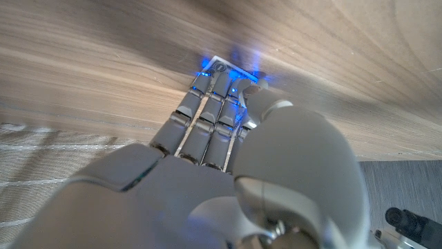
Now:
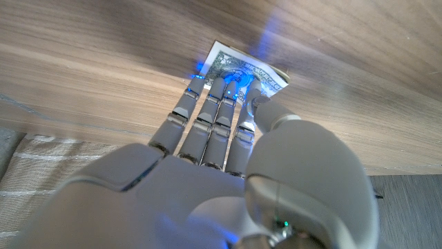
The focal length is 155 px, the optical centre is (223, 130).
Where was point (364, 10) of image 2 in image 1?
[312, 29]
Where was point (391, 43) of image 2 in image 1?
[340, 56]
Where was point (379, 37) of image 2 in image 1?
[328, 50]
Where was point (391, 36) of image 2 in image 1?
[338, 51]
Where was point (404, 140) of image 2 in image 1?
[365, 133]
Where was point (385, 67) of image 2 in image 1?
[338, 75]
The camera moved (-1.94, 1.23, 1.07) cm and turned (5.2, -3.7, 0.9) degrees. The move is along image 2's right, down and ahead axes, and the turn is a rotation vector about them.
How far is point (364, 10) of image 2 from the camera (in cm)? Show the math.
Match in image 1: (312, 29)
Lens distortion: small, but non-square pixels can throw off triangulation
Estimated depth: about 8.9 cm
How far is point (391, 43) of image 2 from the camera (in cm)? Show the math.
Match in image 1: (340, 56)
Lens distortion: small, but non-square pixels can throw off triangulation
Estimated depth: about 10.6 cm
